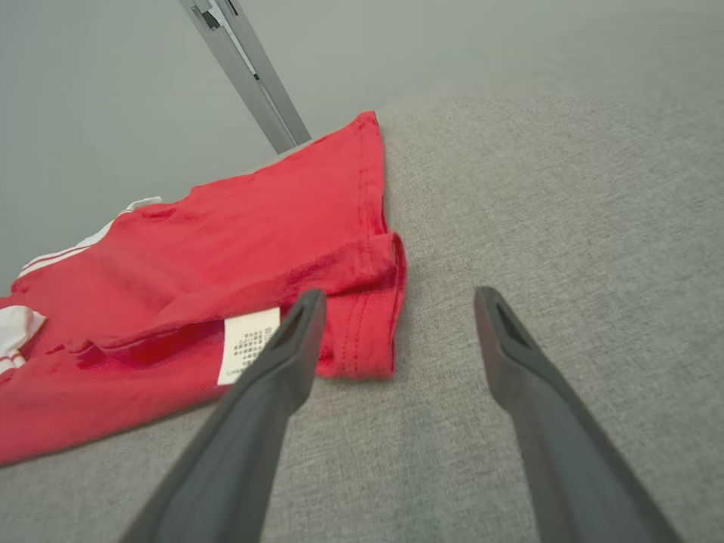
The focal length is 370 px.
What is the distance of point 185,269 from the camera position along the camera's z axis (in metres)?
0.26

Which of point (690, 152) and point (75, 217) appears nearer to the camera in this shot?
point (690, 152)

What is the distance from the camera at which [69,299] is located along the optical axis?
314mm

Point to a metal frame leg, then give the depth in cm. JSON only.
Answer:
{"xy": [247, 69], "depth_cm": 62.1}

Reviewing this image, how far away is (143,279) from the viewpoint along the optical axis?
267 millimetres

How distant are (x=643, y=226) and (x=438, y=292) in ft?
0.30

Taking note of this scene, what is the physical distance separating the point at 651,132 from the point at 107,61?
0.73 meters

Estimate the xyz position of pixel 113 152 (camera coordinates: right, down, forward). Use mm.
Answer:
(-442, -212, 681)

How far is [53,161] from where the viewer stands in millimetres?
678

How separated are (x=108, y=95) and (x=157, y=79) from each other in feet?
0.28

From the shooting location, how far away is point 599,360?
0.398 feet

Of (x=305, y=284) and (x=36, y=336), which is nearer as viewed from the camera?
(x=305, y=284)

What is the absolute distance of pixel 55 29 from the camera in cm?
55.6

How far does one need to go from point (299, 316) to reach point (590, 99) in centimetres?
23.9

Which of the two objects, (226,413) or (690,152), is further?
(690,152)

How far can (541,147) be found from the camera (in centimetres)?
20.7

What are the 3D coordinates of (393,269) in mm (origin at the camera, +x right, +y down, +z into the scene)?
(14, -1, 162)

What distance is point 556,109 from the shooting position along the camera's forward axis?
0.23 metres
